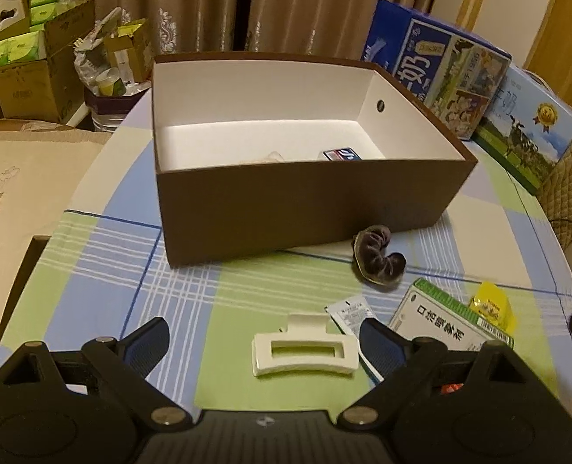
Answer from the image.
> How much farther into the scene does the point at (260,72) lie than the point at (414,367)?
34.2 cm
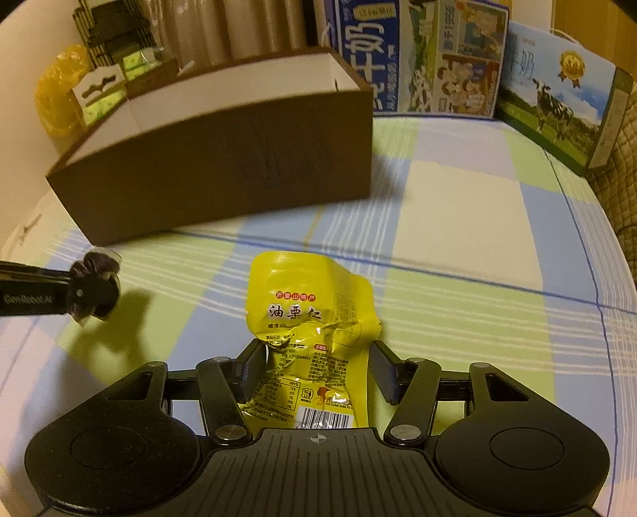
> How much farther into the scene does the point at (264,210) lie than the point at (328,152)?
4.6 cm
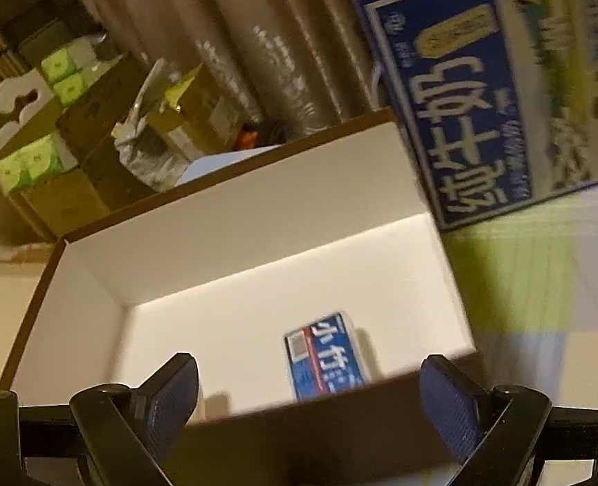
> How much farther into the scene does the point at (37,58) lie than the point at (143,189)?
28.3 cm
